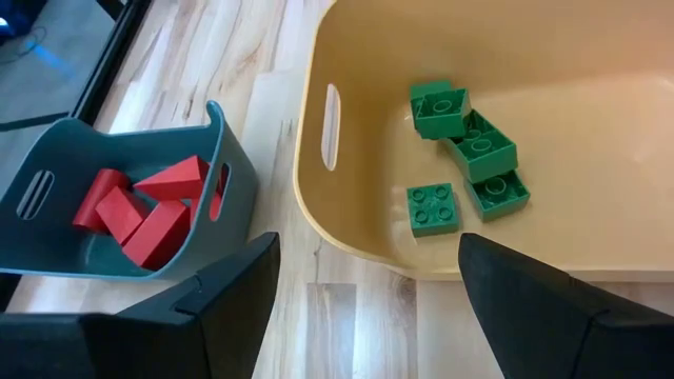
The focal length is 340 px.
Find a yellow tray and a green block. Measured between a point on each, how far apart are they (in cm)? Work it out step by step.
Yellow tray: pixel (562, 64), depth ≈ 25.9 cm
Green block: pixel (434, 216), depth ≈ 24.2 cm
Offset across the image ≈ 15.5 cm
Depth offset = 25.9 - 24.2 = 1.7 cm
Distance = sqrt(offset across the image^2 + depth offset^2) = sqrt(15.5^2 + 1.7^2) = 15.6 cm
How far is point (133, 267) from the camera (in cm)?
31.2
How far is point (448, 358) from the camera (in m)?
0.22
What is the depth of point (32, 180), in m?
0.30
